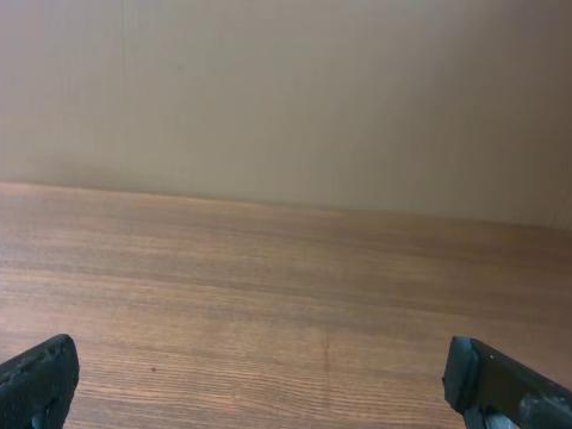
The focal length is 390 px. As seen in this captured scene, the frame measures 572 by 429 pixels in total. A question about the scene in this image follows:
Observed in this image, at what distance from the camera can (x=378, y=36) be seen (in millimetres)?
537

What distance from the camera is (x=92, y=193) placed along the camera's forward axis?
60.3cm

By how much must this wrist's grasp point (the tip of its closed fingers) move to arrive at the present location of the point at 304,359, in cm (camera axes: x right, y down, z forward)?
(2.1, 9.4, 24.8)

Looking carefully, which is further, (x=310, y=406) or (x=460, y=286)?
(x=460, y=286)

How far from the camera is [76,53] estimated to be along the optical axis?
21.10 inches

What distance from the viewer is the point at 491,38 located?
0.541 metres

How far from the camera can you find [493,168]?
62.6cm

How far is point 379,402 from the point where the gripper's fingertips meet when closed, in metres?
0.257

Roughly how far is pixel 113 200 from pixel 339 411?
458mm

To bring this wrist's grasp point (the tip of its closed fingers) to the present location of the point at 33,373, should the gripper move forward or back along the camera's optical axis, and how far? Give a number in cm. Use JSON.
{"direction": "back", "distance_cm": 2.0}

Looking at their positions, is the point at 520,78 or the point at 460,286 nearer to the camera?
the point at 460,286

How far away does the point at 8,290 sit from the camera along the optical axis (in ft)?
1.246

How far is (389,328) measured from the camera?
1.286 feet

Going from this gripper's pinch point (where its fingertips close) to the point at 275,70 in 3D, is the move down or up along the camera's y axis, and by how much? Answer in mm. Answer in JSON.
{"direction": "up", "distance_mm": 241}

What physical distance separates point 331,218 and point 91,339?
383mm

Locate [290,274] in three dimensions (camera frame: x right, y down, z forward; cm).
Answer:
(0.4, 7.1, 45.8)

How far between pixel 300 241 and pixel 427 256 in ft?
0.564

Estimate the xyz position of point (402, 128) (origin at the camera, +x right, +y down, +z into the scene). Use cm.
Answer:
(17.6, -13.1, 59.5)

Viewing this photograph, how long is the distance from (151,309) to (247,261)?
0.134m

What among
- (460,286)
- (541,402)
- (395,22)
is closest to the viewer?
(541,402)

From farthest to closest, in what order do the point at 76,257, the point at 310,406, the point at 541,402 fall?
1. the point at 76,257
2. the point at 310,406
3. the point at 541,402

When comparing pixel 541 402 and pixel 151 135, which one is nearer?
pixel 541 402

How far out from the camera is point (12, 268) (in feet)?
1.345

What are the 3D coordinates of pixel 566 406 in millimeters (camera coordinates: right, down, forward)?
(46, 31, 64)

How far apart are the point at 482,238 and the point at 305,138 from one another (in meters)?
0.309

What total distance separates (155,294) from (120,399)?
0.128 m

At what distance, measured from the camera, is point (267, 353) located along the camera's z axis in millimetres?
344
